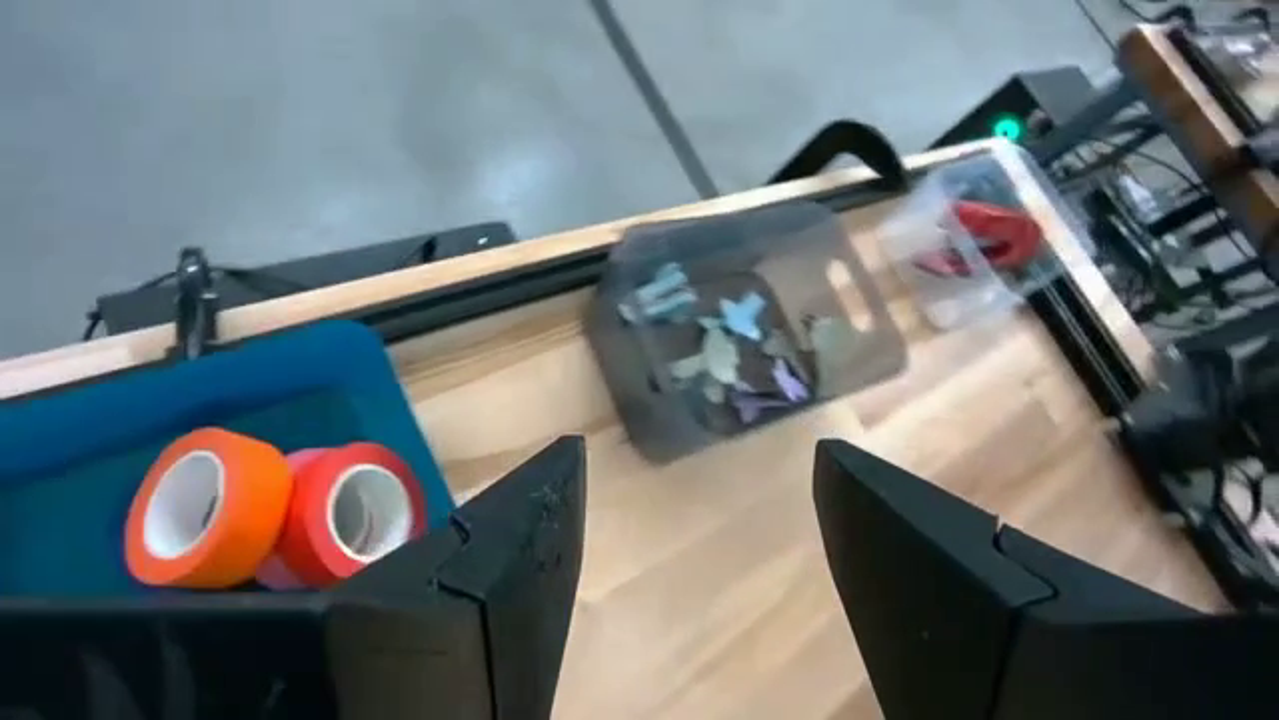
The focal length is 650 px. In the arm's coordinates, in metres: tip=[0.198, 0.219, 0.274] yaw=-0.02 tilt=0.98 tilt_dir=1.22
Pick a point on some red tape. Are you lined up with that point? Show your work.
Red tape: at (358, 509)
Spot straight below the gripper: (427, 664)
Error right in the picture ≈ -0.049 m
Error up in the picture ≈ 0.056 m
Picture right, in the arm's axes = (cos(yaw), sin(yaw)) = (cos(-0.02), sin(-0.02)) = (1.000, -0.020)
Picture up, in the arm's axes = (-sin(yaw), cos(yaw)) = (0.020, 1.000)
Move = error right × picture right + error up × picture up = -0.049 × (1.000, -0.020) + 0.056 × (0.020, 1.000) = (-0.048, 0.057) m
New position = tip + move = (0.198, 0.219) + (-0.048, 0.057) = (0.150, 0.276) m
Distance to move = √((-0.048)² + 0.057²) = 0.075 m
Lined up (within 0.02 m)? 0.075 ≥ 0.02, so no
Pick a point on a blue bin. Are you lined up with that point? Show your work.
Blue bin: at (120, 401)
Spot straight below the gripper: (427, 664)
Error right in the picture ≈ -0.149 m
Error up in the picture ≈ 0.086 m
Picture right, in the arm's axes = (cos(yaw), sin(yaw)) = (cos(-0.02), sin(-0.02)) = (1.000, -0.020)
Picture up, in the arm's axes = (-sin(yaw), cos(yaw)) = (0.020, 1.000)
Move = error right × picture right + error up × picture up = -0.149 × (1.000, -0.020) + 0.086 × (0.020, 1.000) = (-0.147, 0.089) m
New position = tip + move = (0.198, 0.219) + (-0.147, 0.089) = (0.051, 0.308) m
Distance to move = √((-0.147)² + 0.089²) = 0.172 m
Lined up (within 0.02 m)? 0.172 ≥ 0.02, so no
